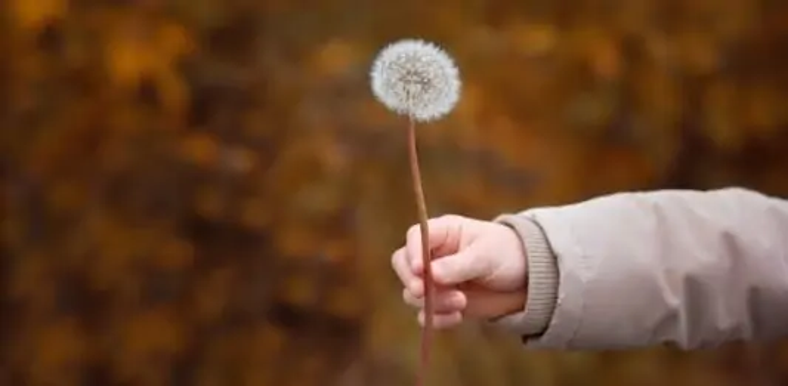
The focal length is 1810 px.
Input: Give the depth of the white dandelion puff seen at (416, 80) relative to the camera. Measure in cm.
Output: 81.0
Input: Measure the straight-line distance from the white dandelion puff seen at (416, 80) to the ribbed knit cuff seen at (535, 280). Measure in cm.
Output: 20.7
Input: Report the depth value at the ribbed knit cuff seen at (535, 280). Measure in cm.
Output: 98.0
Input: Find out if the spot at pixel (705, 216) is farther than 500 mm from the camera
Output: yes
